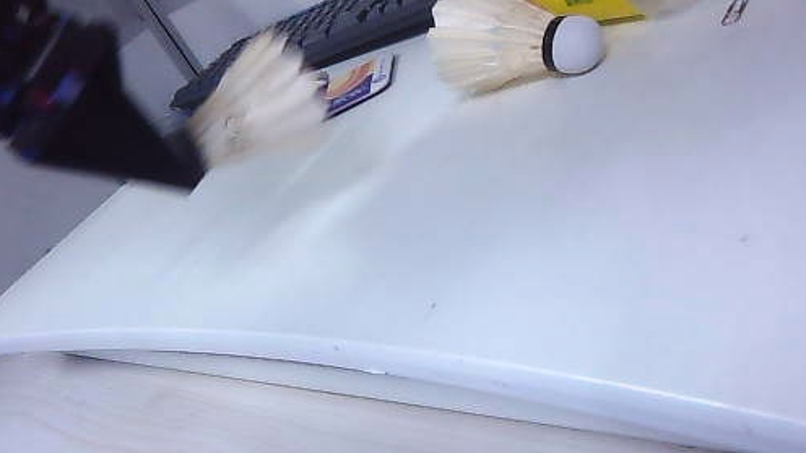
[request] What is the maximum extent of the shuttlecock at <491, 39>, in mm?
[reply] 81 mm
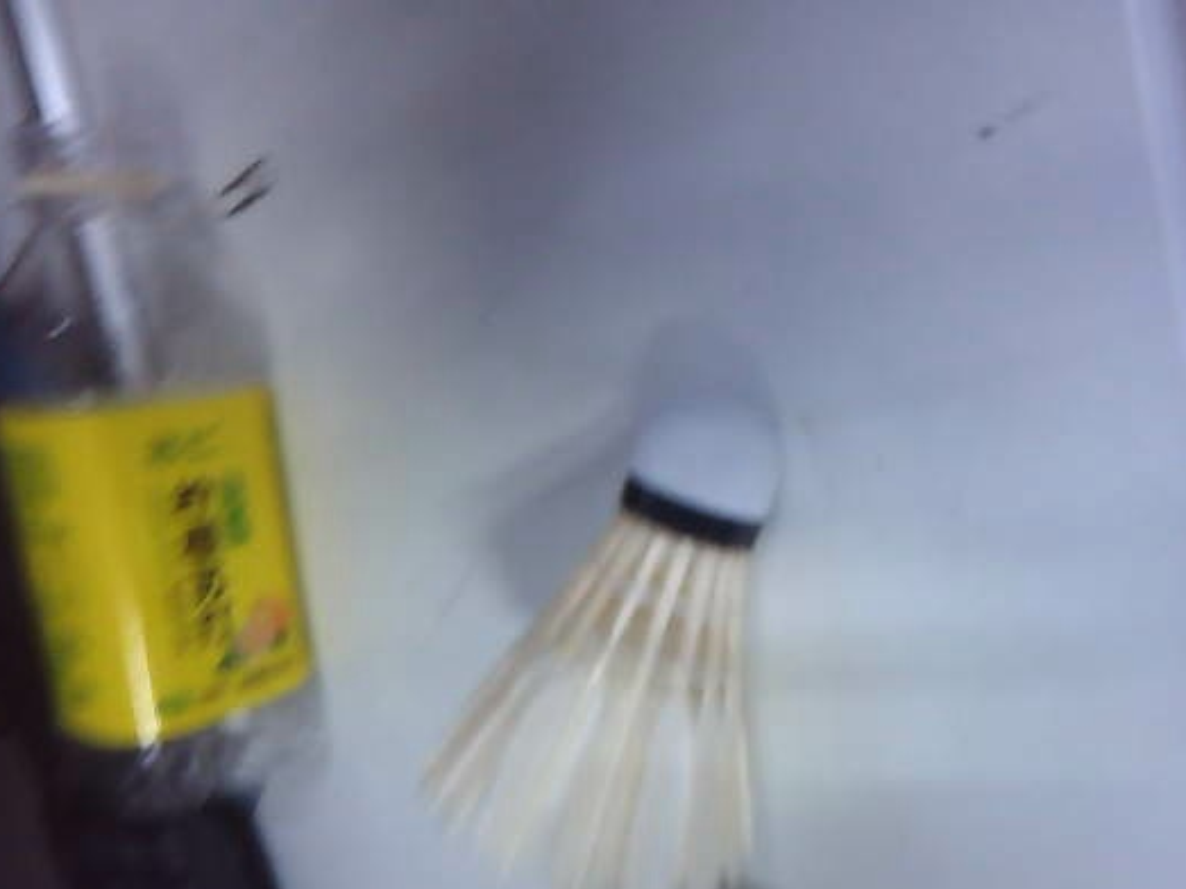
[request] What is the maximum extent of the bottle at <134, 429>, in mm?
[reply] 206 mm
